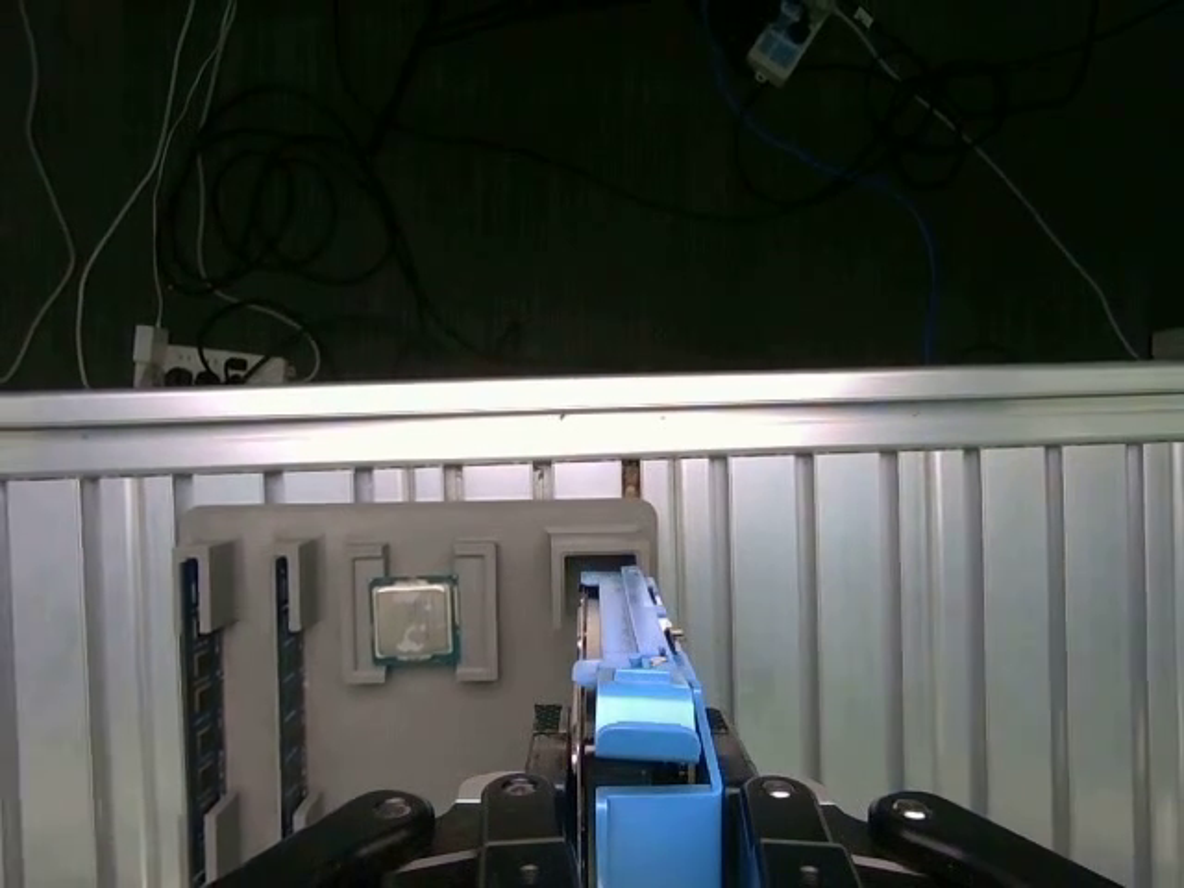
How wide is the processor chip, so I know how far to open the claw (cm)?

3.6 centimeters

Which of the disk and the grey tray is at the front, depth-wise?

the disk

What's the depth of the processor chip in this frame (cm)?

30.6 centimeters

